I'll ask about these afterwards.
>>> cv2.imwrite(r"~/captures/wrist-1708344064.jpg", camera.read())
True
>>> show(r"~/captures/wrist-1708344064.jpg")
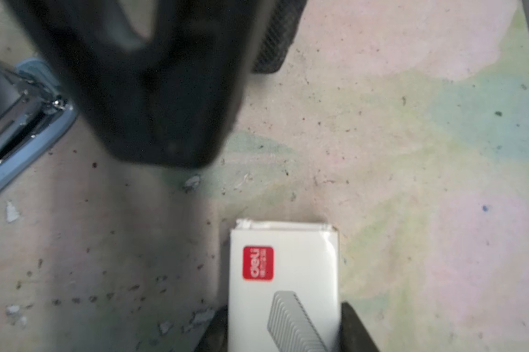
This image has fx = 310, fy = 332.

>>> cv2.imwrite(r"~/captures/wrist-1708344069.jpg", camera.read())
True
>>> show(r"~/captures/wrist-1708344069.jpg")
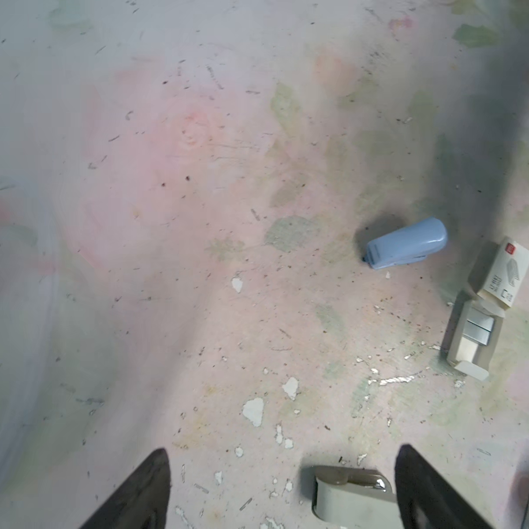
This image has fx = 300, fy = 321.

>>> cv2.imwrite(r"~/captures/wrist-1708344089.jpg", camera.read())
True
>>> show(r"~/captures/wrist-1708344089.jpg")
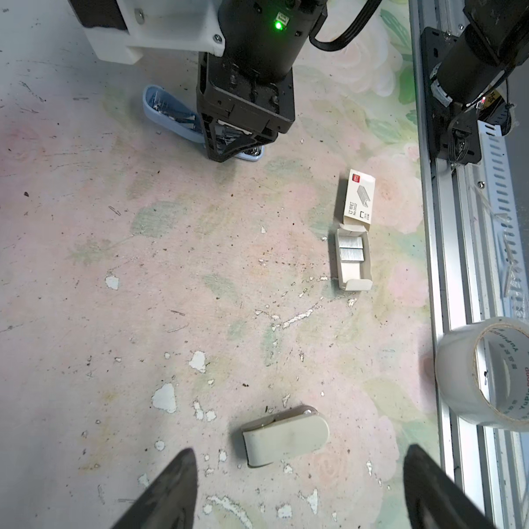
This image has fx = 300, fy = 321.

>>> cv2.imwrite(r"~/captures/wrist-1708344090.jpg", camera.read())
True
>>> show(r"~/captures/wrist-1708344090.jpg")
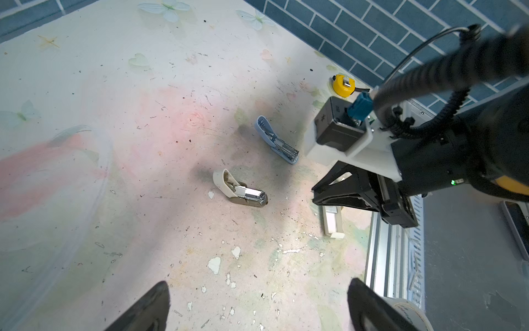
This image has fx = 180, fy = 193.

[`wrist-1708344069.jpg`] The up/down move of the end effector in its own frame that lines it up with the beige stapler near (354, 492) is 14.2cm down.
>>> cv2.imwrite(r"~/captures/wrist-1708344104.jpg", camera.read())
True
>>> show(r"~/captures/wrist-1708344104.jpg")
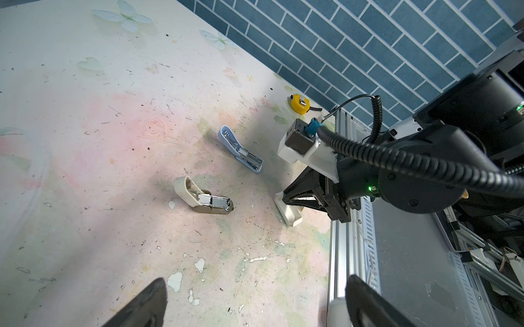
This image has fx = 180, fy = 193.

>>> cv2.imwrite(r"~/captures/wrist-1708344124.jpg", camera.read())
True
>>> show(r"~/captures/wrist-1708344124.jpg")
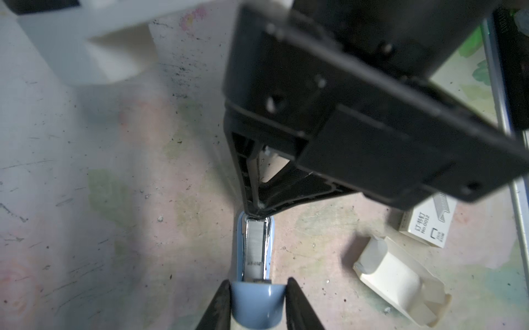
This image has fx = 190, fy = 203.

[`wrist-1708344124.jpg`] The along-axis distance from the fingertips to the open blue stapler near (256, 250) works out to 4.0cm.
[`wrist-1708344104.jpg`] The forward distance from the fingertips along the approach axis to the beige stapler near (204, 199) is 18.3cm.
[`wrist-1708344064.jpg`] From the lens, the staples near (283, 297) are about 8.4cm away.
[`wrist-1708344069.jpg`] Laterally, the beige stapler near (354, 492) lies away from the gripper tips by 5.9cm to the right.
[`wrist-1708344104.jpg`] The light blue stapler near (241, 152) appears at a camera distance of 36.9cm.
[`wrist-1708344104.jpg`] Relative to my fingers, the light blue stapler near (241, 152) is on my left.
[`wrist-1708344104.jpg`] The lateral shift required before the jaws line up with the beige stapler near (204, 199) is 7.6cm to the left.
